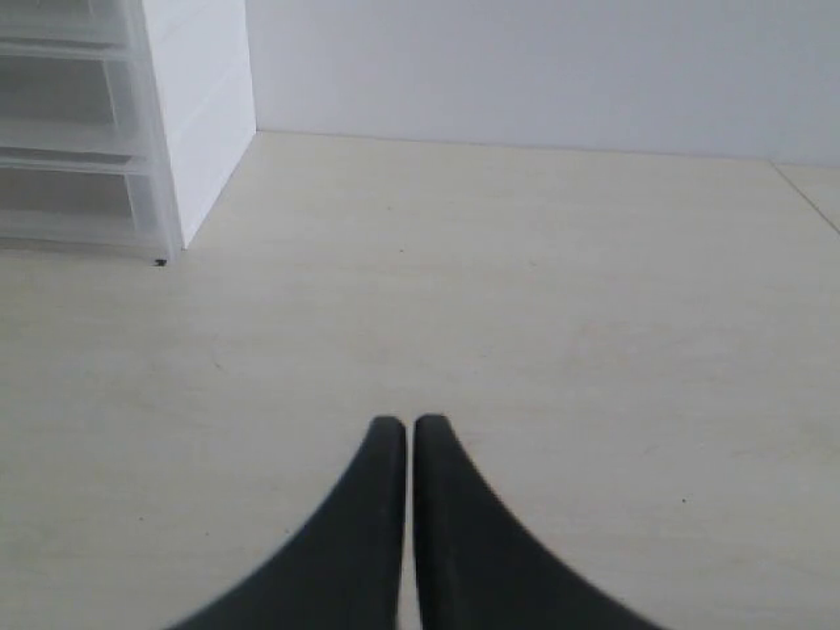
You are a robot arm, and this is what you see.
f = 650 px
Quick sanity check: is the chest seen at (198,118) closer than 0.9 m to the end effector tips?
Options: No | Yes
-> Yes
